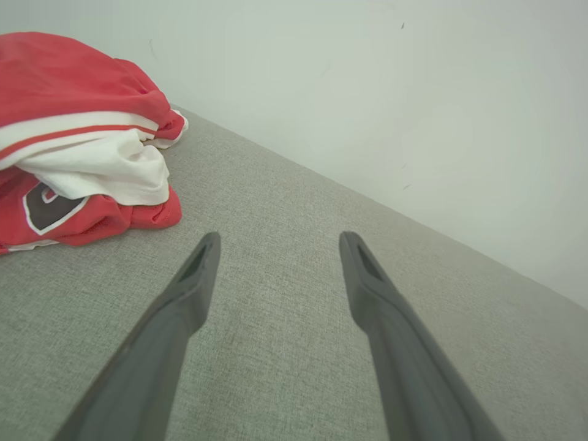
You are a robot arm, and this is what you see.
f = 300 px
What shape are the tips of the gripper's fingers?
Rounded.
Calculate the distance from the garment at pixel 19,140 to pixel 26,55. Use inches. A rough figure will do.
3 in
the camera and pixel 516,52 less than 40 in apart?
Yes
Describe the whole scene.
A red and white piece of fabric lies crumpled at the upper left of a plain grey surface. Two grey gripper fingers reach in from the bottom, with nothing between them. A pale, plain wall rises behind the surface.
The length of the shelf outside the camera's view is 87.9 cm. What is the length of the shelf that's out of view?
The shelf is 87.9 cm long.
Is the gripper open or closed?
It is open.
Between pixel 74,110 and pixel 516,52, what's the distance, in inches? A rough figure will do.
26 in
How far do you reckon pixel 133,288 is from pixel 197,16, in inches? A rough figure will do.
22 in
